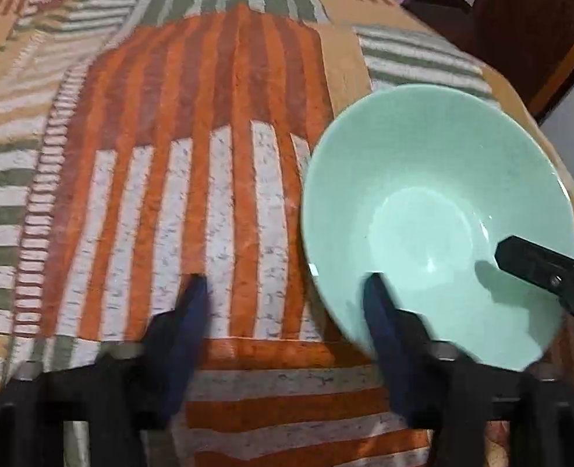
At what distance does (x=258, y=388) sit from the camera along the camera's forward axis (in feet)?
0.436

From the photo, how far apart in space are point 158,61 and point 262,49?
7.1 centimetres

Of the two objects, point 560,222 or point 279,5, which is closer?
point 560,222

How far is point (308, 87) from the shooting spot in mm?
209

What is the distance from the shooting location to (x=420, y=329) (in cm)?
8.7

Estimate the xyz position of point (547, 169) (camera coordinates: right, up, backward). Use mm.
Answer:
(136, 29, -149)

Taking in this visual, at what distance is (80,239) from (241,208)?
0.088 m

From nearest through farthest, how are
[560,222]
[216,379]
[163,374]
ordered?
[163,374] → [216,379] → [560,222]

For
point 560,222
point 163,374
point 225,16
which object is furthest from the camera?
point 225,16

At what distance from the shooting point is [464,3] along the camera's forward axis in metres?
1.692

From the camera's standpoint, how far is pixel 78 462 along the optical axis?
4.43 inches

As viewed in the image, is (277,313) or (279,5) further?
(279,5)

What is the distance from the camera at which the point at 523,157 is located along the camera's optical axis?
0.524ft

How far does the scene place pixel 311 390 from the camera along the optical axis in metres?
0.143

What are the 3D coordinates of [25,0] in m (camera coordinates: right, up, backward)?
(-0.376, 0.314, -0.322)

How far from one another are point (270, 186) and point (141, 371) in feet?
0.362

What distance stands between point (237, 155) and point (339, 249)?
0.069m

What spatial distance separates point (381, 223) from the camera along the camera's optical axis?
17.0 centimetres

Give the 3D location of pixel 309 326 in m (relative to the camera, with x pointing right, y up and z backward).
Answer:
(0.010, -0.041, -0.155)

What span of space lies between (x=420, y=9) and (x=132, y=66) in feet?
6.370

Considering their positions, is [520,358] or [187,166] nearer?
[520,358]

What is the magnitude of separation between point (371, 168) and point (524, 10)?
6.635ft

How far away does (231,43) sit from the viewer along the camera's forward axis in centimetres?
21.5
